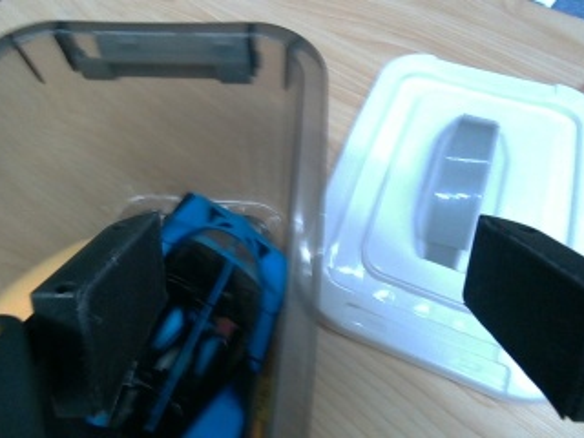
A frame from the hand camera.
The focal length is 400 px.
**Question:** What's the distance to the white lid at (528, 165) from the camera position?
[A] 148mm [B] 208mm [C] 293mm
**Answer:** [C] 293mm

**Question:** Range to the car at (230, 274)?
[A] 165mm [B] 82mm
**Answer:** [A] 165mm

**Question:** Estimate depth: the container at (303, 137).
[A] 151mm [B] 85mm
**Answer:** [A] 151mm

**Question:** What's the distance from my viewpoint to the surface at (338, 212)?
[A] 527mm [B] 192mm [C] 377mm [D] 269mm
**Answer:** [D] 269mm

